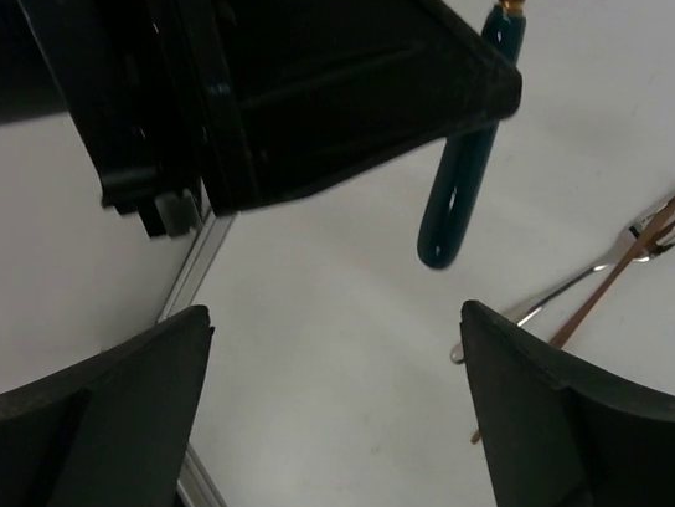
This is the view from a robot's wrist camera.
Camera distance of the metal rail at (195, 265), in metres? Around 0.600 m.
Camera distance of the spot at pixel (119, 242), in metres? Around 0.609 m.
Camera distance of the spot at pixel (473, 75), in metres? Around 0.123 m.
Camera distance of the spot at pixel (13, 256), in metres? Around 0.536 m.
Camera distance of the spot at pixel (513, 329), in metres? Around 0.113 m.
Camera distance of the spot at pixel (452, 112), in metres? Around 0.126 m.
